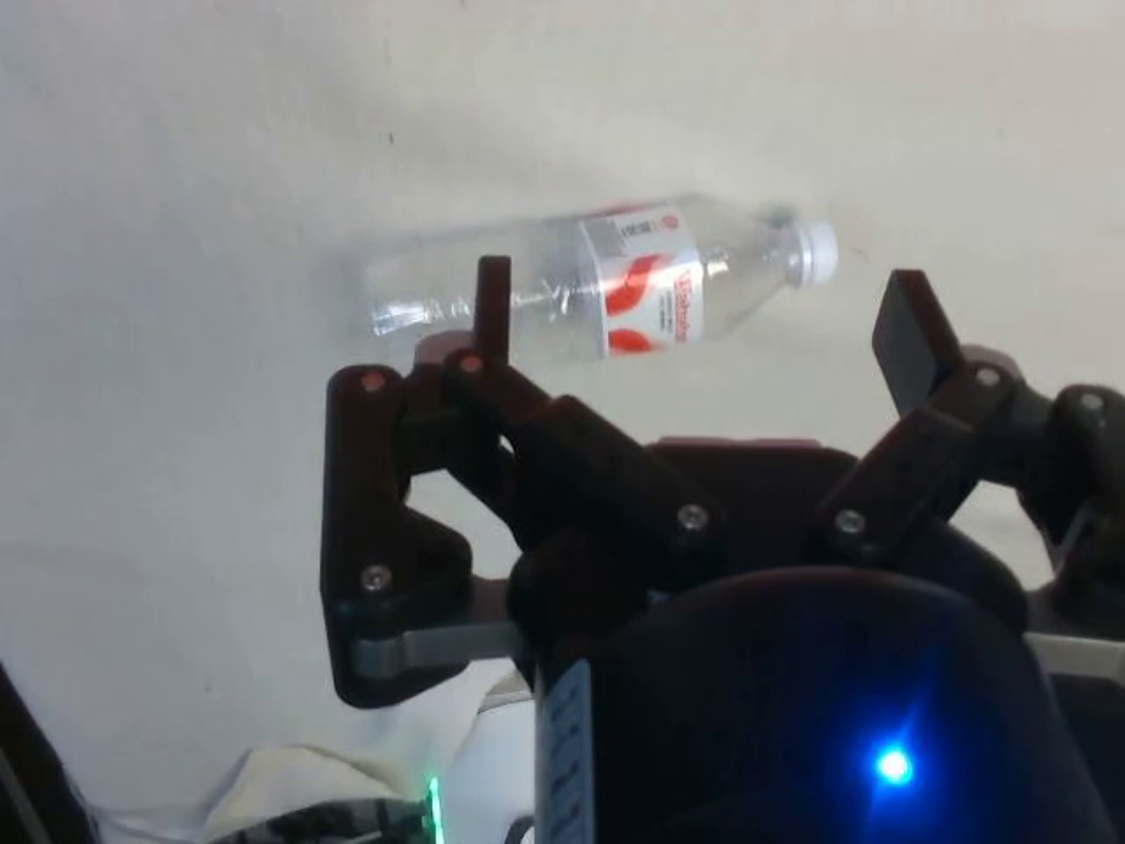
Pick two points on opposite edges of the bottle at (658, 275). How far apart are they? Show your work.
Actual size ≈ 22.4 cm
Edges: (371, 322), (836, 246)
Apparent size = √((836 − 371)² + (322 − 246)²) = 471 px
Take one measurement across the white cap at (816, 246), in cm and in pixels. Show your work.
Actual size ≈ 3.0 cm
Edges: (815, 223), (819, 286)
Apparent size = √((819 − 815)² + (286 − 223)²) = 63 px
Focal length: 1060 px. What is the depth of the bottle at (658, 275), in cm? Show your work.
Distance from the camera = focal length × actual size ÷ apparent size = 1060 × 22.4 ÷ 471 = 50.4 cm
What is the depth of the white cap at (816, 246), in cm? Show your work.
Distance from the camera = focal length × actual size ÷ apparent size = 1060 × 3.0 ÷ 63 = 50.5 cm
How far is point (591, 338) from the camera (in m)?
0.506
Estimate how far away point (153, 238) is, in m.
0.497
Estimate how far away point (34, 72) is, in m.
0.433
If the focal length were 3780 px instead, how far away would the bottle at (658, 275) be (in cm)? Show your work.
Distance from the camera = focal length × actual size ÷ apparent size = 3780 × 22.4 ÷ 471 = 179.8 cm
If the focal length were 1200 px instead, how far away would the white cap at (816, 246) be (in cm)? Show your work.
Distance from the camera = focal length × actual size ÷ apparent size = 1200 × 3.0 ÷ 63 = 57.1 cm
